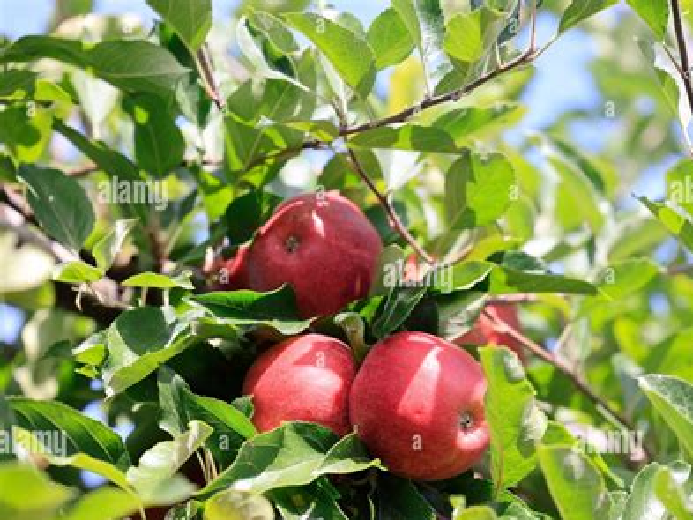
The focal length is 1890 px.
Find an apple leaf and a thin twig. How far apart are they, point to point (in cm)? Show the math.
Apple leaf: pixel (291, 459), depth ≈ 93.6 cm
Thin twig: pixel (563, 371), depth ≈ 124.4 cm
Difference across the image ≈ 16.2 cm
Depth difference = 124.4 − 93.6 = 30.8 cm
Total distance = √(difference across the image² + depth difference²) = √(16.2² + 30.8²) = 34.8 cm
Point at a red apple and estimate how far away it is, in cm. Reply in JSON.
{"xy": [312, 252], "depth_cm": 105.2}
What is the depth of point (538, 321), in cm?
145.1
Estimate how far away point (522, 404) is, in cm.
94.5
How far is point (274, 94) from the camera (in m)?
1.09
